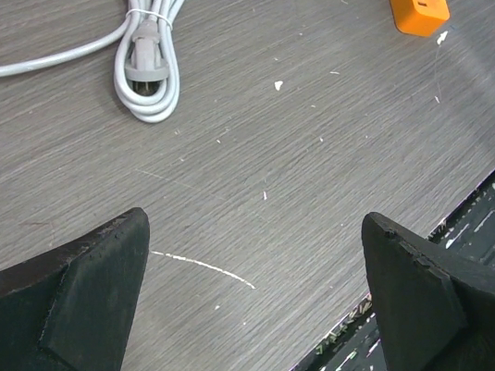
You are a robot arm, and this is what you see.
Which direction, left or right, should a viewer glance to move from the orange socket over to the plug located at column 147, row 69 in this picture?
left
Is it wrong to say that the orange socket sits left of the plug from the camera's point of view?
yes
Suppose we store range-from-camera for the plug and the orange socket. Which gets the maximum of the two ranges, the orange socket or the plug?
the orange socket
